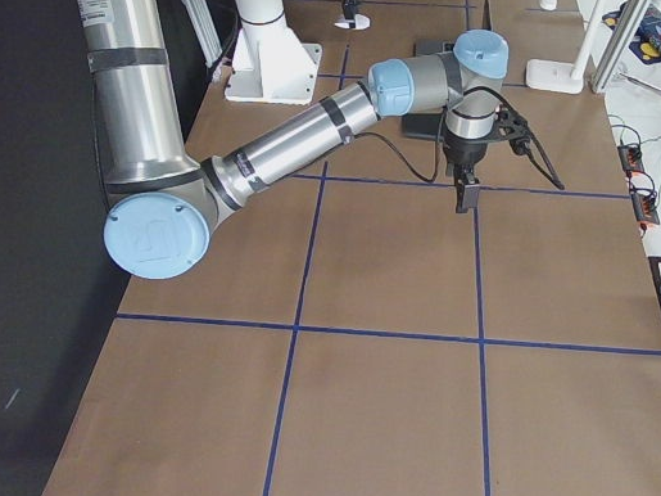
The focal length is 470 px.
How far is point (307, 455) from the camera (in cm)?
88.7
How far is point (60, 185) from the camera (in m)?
0.95
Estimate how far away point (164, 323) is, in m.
1.03
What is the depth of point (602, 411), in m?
0.93
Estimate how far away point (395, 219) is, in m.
1.18
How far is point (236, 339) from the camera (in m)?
1.01
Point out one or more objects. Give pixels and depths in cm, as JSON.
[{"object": "white desk lamp", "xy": [557, 76], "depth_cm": 144.8}, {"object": "aluminium frame post", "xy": [600, 82], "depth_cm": 141.1}, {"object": "blue patterned pouch", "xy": [657, 36], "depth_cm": 171.6}, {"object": "orange black connector block", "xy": [642, 186], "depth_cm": 135.2}]
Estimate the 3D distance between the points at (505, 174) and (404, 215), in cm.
29.8
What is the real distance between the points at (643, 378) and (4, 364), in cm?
122.1
